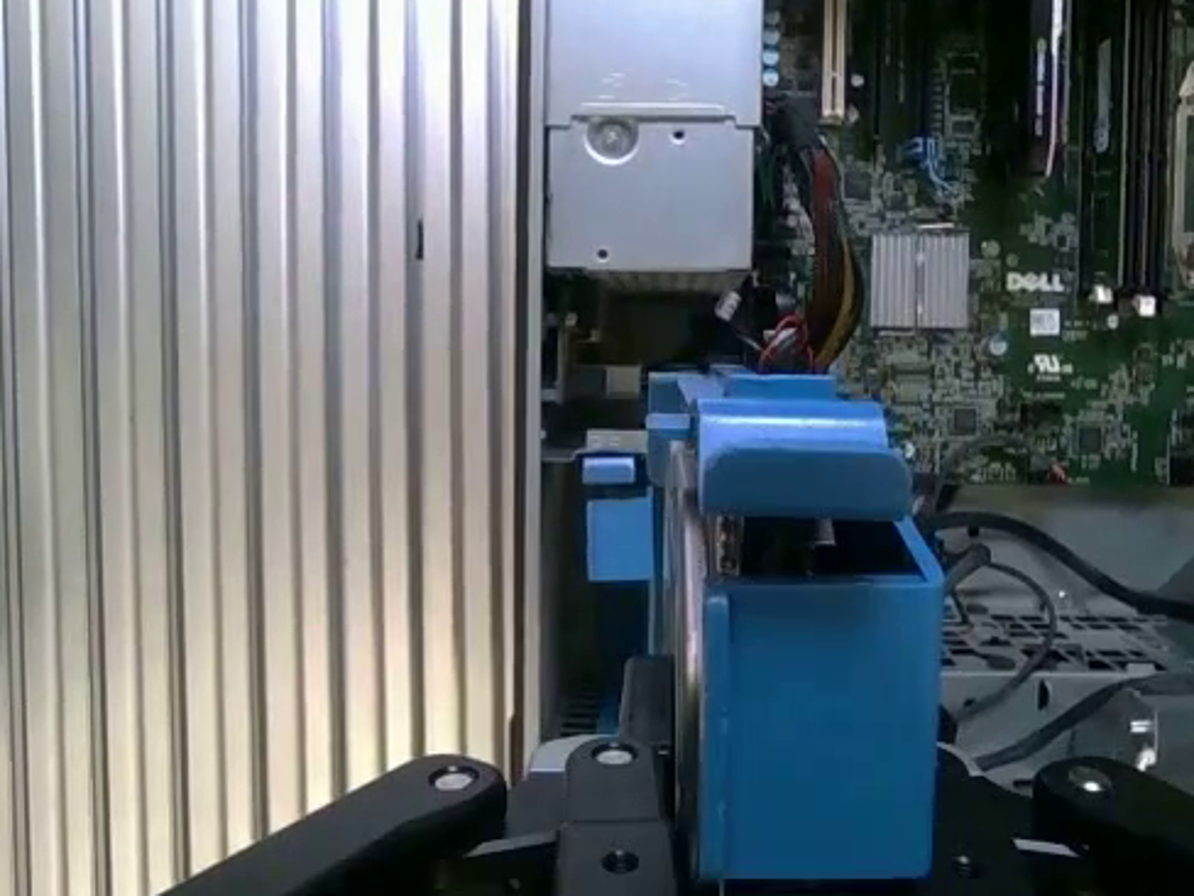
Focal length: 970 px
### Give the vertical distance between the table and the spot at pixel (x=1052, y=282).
Its height is 3 cm.

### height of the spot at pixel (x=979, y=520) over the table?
Its height is 3 cm.

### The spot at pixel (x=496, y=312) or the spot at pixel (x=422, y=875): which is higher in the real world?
It's the spot at pixel (x=422, y=875).

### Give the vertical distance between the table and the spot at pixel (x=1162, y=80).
It's 4 cm up.

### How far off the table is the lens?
The camera is at 47 cm.

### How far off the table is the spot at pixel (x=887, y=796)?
Its height is 38 cm.

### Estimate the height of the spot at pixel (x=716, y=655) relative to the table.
It's 38 cm up.

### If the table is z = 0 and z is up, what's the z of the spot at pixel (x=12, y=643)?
Its height is 0 cm.

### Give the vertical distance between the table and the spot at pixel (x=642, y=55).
Its height is 17 cm.

